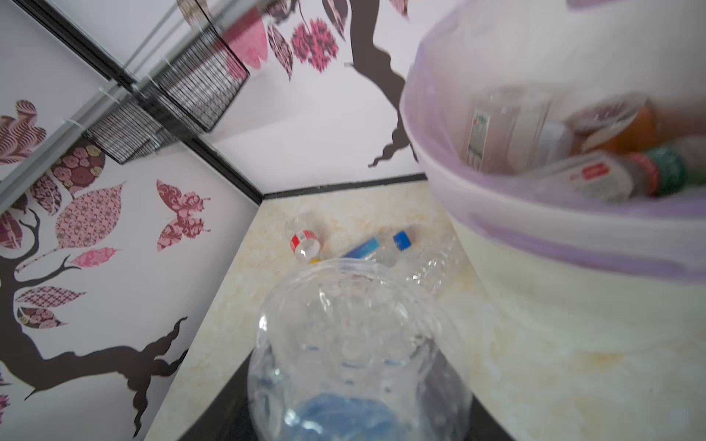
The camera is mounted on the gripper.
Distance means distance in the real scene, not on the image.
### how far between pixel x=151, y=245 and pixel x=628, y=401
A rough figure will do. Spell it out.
eighty-eight centimetres

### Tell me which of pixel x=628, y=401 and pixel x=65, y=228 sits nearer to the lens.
pixel x=628, y=401

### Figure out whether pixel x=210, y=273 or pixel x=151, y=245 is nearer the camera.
pixel x=151, y=245

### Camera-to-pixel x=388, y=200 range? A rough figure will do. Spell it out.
fifty-six centimetres

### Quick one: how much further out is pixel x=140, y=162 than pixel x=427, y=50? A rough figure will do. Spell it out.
thirty-nine centimetres

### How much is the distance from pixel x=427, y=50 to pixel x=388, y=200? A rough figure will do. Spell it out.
thirty-five centimetres

